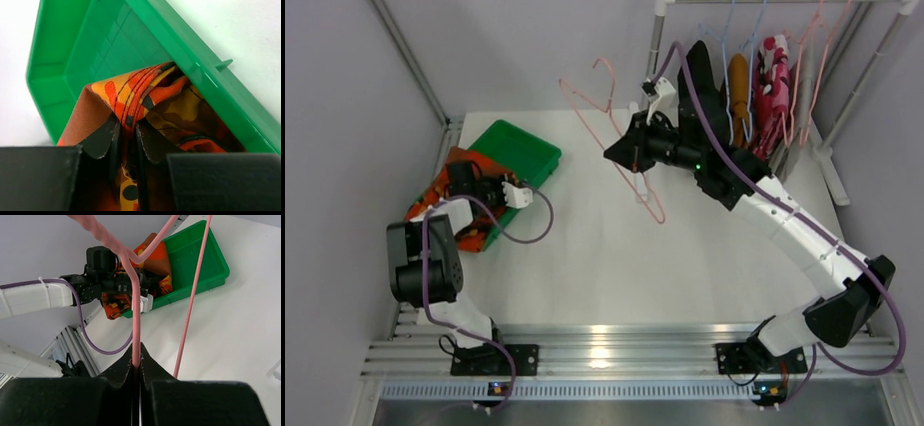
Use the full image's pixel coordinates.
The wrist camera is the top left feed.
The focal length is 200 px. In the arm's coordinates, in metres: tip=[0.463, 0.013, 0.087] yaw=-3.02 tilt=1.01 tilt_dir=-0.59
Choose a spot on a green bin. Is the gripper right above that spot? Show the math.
Green bin: at (88, 41)
Spot straight below the gripper: (180, 95)
Offset right in the picture: about -0.153 m
Offset up in the picture: about 0.043 m
Picture right, in the arm's axes = (cos(yaw), sin(yaw)) = (cos(-3.02), sin(-3.02)) = (-0.993, -0.121)
Picture up, in the arm's axes = (-sin(yaw), cos(yaw)) = (0.121, -0.993)
Move = offset right * picture right + offset up * picture up = -0.153 * (-0.993, -0.121) + 0.043 * (0.121, -0.993) = (0.157, -0.024) m
Target = tip + move = (0.463, 0.013) + (0.157, -0.024) = (0.620, -0.011) m
Length of the move = sqrt(0.157^2 + (-0.024)^2) = 0.159 m
Lined up (within 0.02 m)? 0.159 >= 0.02, so no
